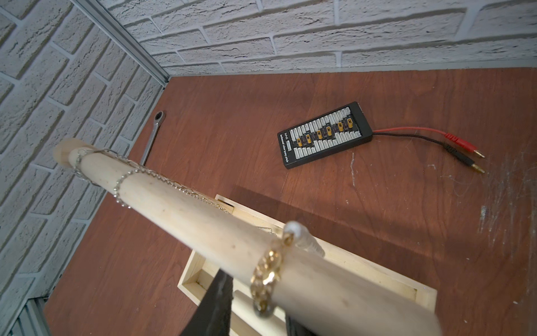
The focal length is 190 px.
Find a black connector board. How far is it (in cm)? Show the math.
Location: (340, 130)
Opposite edges: (317, 117), (330, 154)
Span in pixels = sqrt((330 - 317)^2 + (154 - 117)^2) = 39 px
Real span: about 6.8 cm
Distance = focal length * real span / span in pixels = 190 * 6.8 / 39 = 33.1 cm
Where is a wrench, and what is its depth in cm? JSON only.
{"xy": [159, 117], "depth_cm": 56.3}
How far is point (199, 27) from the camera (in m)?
0.443
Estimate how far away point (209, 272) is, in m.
0.324
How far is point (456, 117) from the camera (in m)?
0.264
